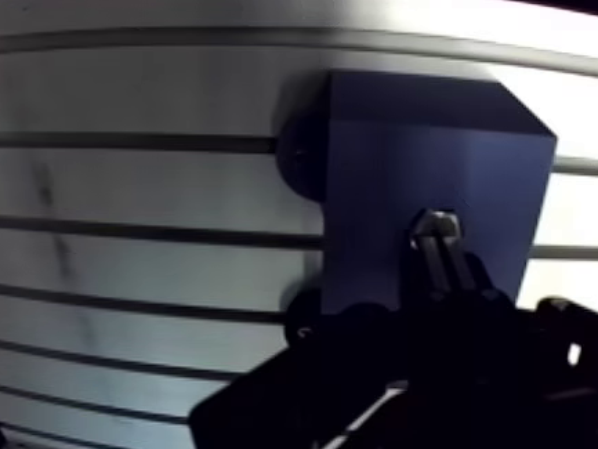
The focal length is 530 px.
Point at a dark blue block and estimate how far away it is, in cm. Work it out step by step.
Position in the image: (438, 142)
Edge pixels: (328, 192), (542, 197)
Size in the image = √((542 - 328)² + (197 - 192)²) = 214 px
Actual size ≈ 7.2 cm
Distance from the camera = focal length · actual size / size in the image = 530 · 7.2 / 214 = 17.8 cm
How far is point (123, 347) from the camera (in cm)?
29.6
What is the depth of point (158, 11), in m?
0.207
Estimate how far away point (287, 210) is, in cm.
25.3
